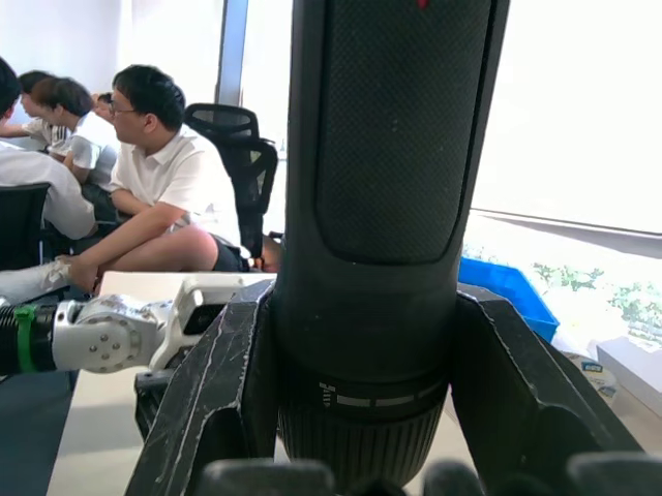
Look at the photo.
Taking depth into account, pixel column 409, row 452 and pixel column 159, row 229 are 122.1 cm apart.
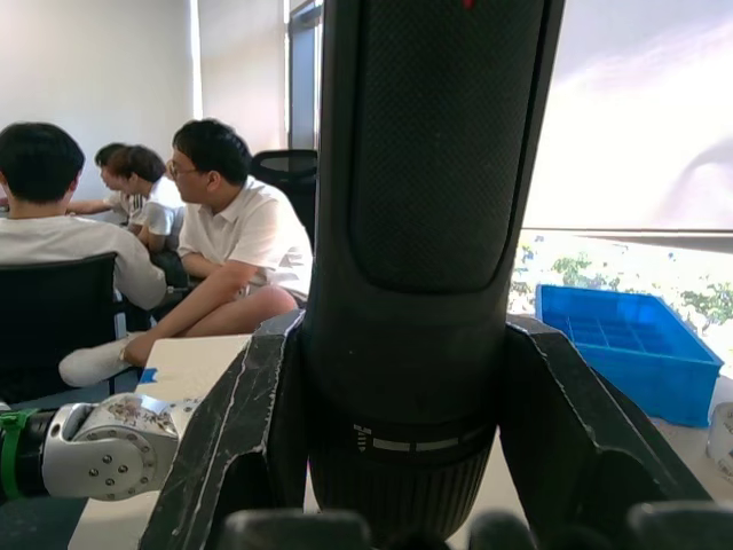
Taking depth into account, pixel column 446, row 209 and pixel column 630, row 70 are 109.4 cm apart.
